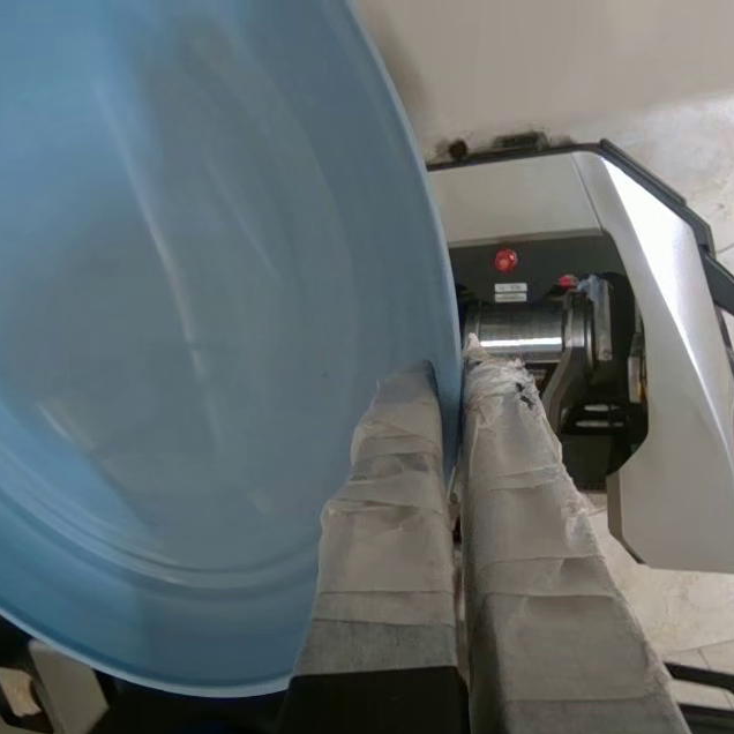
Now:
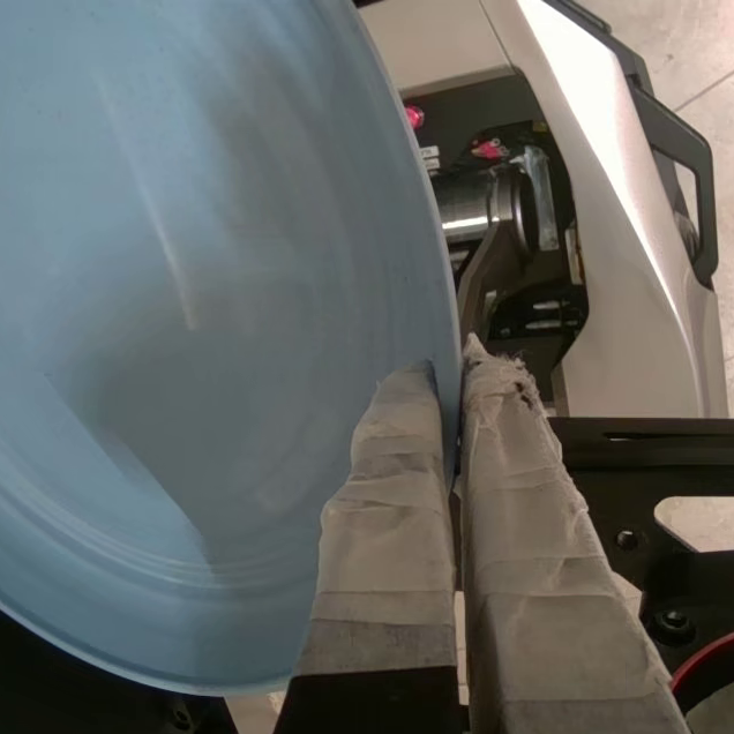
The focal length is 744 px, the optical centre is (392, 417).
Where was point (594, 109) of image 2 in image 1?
[668, 266]
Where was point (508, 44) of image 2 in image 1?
[601, 213]
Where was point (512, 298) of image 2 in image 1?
[575, 407]
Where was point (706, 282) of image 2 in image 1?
out of view
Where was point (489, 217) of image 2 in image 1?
[564, 341]
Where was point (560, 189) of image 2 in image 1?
[621, 314]
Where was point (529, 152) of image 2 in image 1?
[592, 278]
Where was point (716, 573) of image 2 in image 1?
out of view
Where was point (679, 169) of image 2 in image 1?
out of view
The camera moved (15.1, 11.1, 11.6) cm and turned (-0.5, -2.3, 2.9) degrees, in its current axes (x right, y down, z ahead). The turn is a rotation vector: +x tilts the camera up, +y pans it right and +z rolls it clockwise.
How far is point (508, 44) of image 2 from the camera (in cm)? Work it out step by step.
In image 1: (601, 213)
Lens distortion: small
With the camera's turn undone = (601, 213) rotated by (0.5, 2.3, -2.9) degrees = (623, 192)
Parallax in y = 192 − 44 = 148 px
Pixels from centre = 192 − 417 = -225 px
Depth = (focal length × move down − pixels from centre × move ahead) ÷ parallax = (744 × 11.1 − (-225) × 11.6) ÷ 148 = (8258.4 − (-2610)) ÷ 148 = 10868.4 ÷ 148 = 73.4 cm
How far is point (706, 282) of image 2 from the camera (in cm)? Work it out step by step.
In image 1: out of view, so can't triangulate
Depth ≈ 81.2 cm
